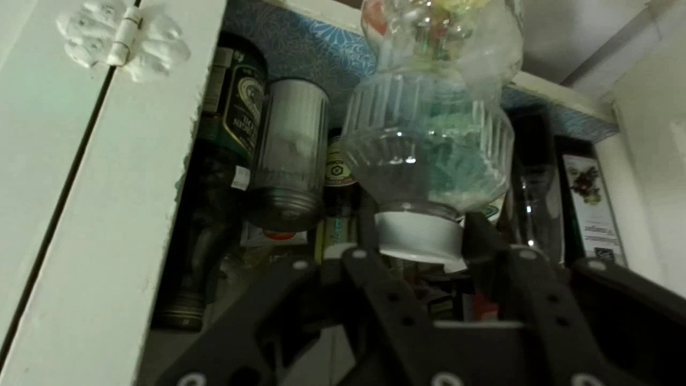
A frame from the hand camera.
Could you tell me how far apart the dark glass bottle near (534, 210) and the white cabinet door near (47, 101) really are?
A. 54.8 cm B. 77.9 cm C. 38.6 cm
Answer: C
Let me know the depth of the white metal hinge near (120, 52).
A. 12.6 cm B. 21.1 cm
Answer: B
